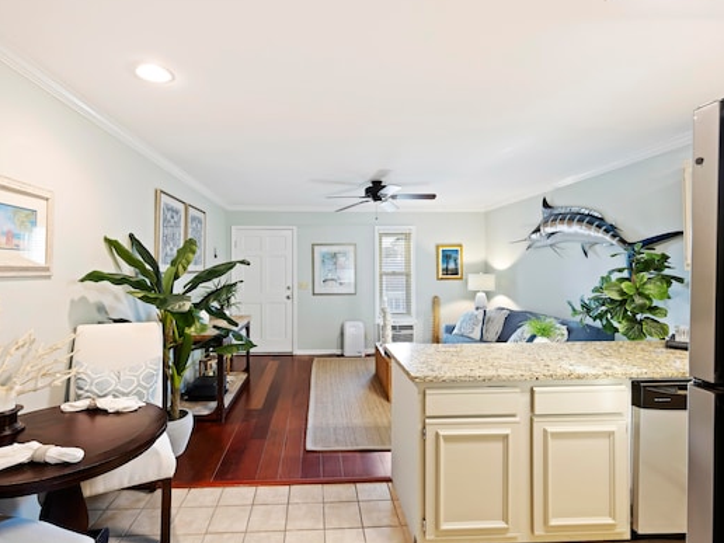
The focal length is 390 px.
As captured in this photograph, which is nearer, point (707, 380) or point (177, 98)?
point (707, 380)

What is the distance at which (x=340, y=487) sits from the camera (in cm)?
242

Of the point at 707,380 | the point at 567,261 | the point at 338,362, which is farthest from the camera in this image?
the point at 338,362

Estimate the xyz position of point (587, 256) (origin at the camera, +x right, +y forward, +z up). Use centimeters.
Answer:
(223, 412, 15)

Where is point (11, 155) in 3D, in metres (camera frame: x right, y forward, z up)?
(-1.63, 1.72, 0.54)

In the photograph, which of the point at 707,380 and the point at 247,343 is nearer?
the point at 707,380

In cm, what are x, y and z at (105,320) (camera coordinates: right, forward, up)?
(-169, 248, -32)

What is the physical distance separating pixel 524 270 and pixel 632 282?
2683 mm

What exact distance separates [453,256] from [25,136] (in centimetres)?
561

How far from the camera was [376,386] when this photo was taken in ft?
14.7

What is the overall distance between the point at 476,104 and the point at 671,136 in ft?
5.56

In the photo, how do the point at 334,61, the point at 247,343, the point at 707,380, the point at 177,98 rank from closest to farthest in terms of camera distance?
the point at 707,380 < the point at 334,61 < the point at 177,98 < the point at 247,343

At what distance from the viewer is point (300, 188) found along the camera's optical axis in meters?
4.70

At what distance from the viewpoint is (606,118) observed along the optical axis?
2.71m

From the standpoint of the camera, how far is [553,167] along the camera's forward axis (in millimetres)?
3944

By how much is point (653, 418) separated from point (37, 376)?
2754 mm

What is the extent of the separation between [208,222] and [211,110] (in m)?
2.78

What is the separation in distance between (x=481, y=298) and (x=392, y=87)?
4.21 meters

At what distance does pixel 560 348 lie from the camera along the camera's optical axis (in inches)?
96.5

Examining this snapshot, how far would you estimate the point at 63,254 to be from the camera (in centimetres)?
208

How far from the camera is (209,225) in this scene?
4.99m

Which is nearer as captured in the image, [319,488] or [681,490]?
[681,490]

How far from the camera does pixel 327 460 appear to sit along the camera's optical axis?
9.02ft
